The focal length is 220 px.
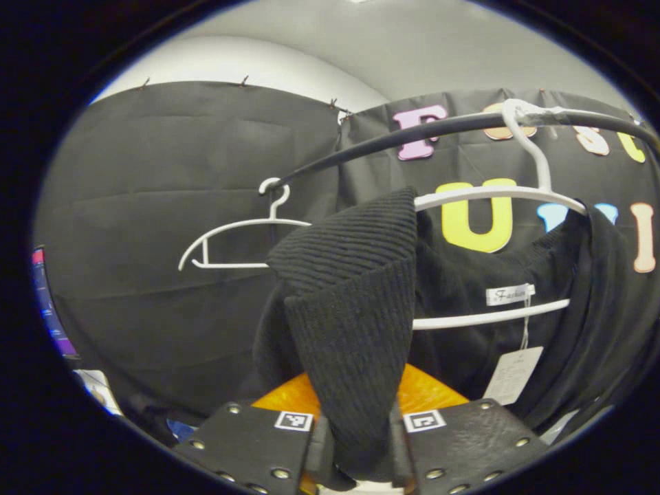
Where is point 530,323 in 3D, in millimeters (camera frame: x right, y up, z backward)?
(169, -75, -117)

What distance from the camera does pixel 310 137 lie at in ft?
3.752

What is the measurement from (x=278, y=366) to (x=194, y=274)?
80.7 centimetres

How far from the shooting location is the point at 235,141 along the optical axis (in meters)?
0.875

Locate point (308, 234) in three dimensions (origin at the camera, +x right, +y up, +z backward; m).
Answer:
(-0.010, 0.007, -0.101)

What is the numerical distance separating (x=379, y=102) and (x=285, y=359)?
3275 millimetres

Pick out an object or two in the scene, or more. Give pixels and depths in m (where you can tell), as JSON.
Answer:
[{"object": "paper tag", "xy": [513, 374], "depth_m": 0.120}, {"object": "black knitted garment", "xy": [345, 309], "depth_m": 0.078}, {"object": "dark rail", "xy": [400, 137], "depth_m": 0.203}, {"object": "empty white hanger", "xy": [234, 237]}]

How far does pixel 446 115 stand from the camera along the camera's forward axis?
80.2 centimetres

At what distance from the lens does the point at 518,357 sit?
0.118 metres

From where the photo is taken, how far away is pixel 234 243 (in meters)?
0.857

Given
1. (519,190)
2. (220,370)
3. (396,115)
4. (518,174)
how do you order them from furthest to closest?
1. (396,115)
2. (220,370)
3. (518,174)
4. (519,190)

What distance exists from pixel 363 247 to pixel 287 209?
98.0 centimetres

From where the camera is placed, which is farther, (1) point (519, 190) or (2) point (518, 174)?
(2) point (518, 174)

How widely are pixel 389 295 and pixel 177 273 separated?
0.890 metres

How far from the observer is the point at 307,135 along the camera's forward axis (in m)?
1.134

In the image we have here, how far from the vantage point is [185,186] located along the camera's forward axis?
0.734 meters

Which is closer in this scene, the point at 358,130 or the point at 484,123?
the point at 484,123

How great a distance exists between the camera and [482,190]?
12.0 cm
